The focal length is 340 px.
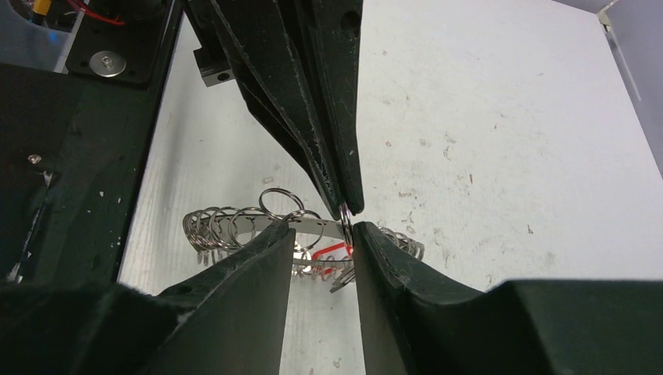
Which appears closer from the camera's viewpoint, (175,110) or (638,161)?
(175,110)

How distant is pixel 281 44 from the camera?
113 millimetres

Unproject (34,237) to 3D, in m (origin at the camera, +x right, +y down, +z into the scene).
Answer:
(-0.224, 0.039, 0.254)

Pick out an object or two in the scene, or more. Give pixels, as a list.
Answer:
- keyring (259, 226)

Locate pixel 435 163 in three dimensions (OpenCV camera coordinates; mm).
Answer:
(125, -27, 397)

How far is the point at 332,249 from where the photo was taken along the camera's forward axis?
31.8 centimetres

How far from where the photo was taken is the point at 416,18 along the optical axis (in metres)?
0.487

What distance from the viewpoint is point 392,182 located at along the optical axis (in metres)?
0.369

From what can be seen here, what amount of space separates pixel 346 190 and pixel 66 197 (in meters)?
0.253

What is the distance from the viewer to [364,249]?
0.111 meters

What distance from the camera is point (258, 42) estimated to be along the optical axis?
0.111 metres

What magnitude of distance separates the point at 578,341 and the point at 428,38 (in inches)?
20.26

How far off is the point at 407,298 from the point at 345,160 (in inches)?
3.16

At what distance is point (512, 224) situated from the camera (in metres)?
0.396

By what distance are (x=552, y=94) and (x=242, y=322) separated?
1.966 feet

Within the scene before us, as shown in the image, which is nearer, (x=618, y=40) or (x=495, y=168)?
(x=495, y=168)

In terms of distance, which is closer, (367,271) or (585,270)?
(367,271)

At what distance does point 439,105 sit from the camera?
434 mm
